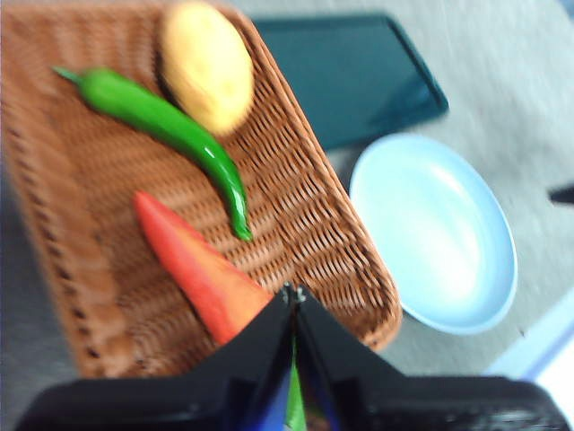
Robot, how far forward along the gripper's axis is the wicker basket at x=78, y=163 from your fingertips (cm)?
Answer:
15.9 centimetres
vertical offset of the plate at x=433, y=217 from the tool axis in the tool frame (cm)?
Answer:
down 7.8 centimetres
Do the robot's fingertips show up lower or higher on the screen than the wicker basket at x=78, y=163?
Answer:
lower
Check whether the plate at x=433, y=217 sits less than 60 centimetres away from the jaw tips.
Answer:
yes
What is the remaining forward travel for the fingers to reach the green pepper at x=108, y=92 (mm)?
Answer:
179 millimetres
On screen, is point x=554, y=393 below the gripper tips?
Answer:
yes
